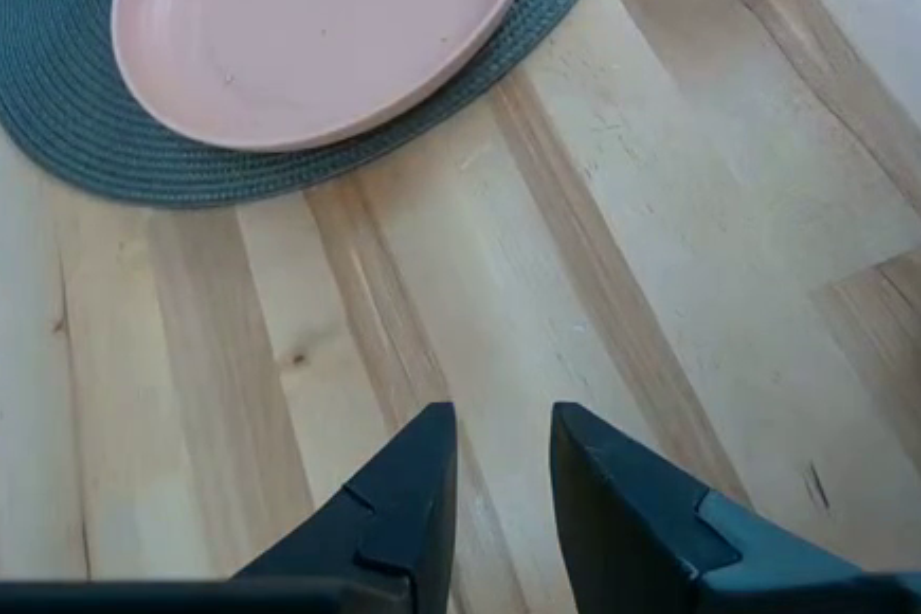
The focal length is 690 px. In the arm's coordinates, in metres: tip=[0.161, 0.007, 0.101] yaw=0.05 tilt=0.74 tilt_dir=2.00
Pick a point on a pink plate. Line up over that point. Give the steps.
Pink plate: pixel (282, 41)
Where the gripper would land: (607, 495)
Error right in the picture ~ -0.121 m
Error up in the picture ~ 0.188 m
Picture right, in the arm's axes = (cos(yaw), sin(yaw)) = (cos(0.05), sin(0.05)) = (0.999, 0.050)
Picture up, in the arm's axes = (-sin(yaw), cos(yaw)) = (-0.050, 0.999)
Move = error right * picture right + error up * picture up = -0.121 * (0.999, 0.050) + 0.188 * (-0.050, 0.999) = (-0.130, 0.182) m
Target = tip + move = (0.161, 0.007) + (-0.130, 0.182) = (0.031, 0.189) m
Distance to move = sqrt((-0.130)**2 + 0.182**2) = 0.224 m
Already lined up (within 0.02 m)? 0.224 >= 0.02, so no
